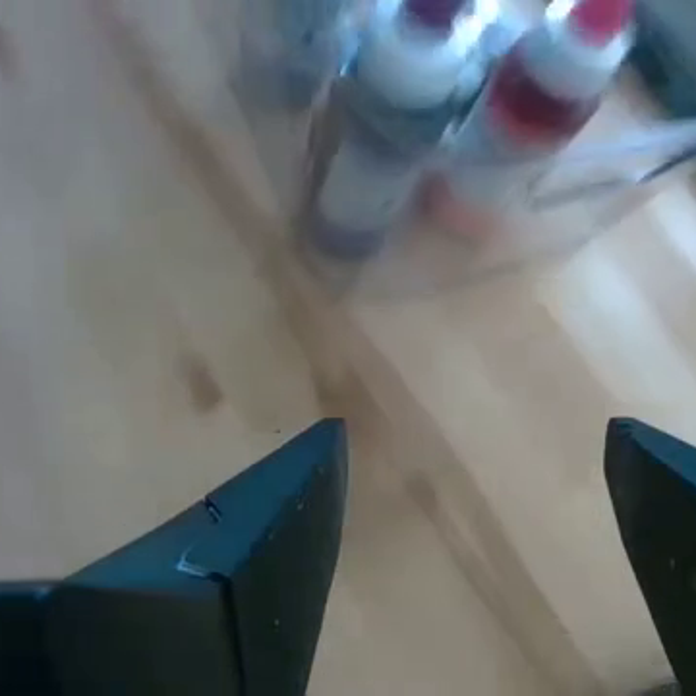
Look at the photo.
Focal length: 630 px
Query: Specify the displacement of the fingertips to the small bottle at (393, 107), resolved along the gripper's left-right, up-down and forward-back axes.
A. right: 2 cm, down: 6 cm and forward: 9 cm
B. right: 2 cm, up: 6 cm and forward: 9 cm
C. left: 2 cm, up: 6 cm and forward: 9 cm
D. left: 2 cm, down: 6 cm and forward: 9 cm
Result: C.
